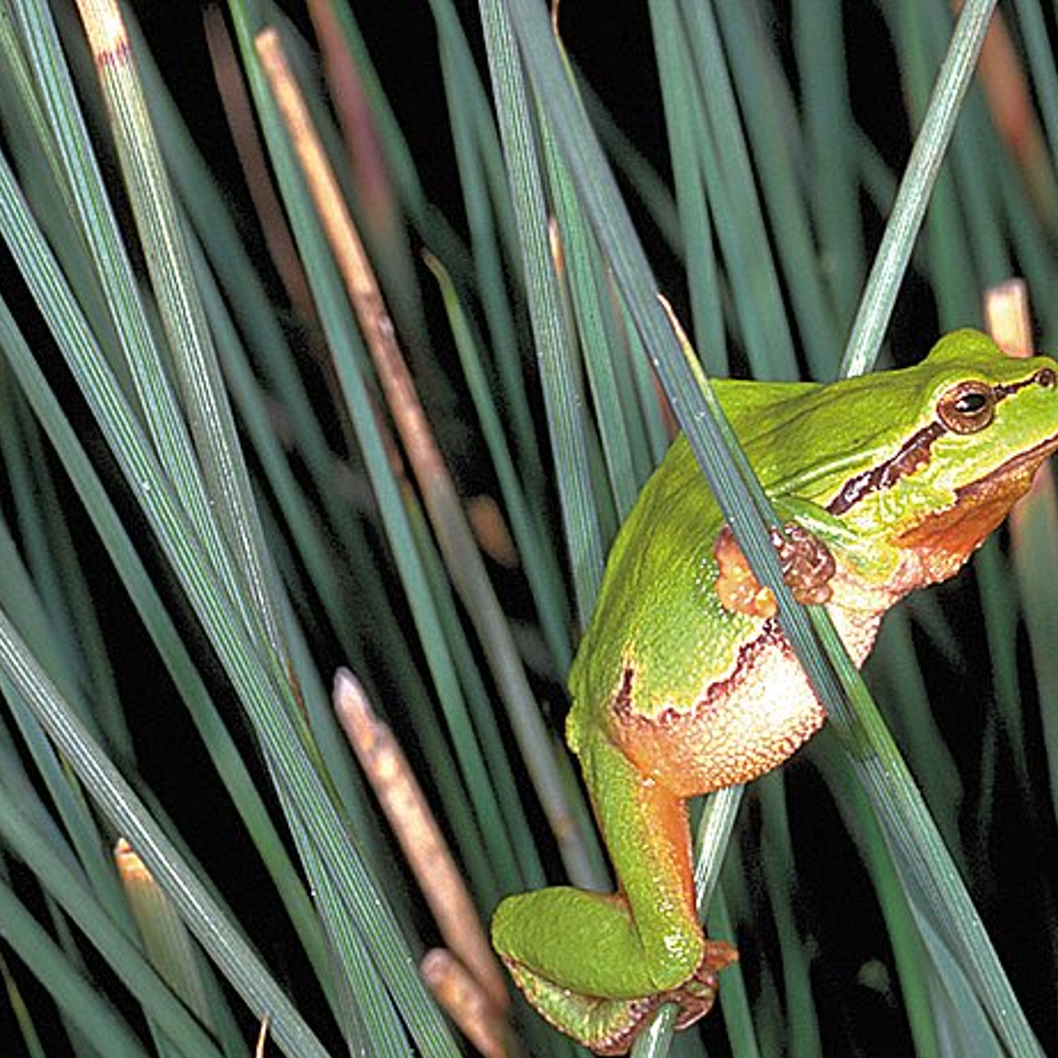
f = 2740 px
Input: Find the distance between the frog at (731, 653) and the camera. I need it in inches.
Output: 6.7
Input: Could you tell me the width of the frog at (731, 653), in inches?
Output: 0.7
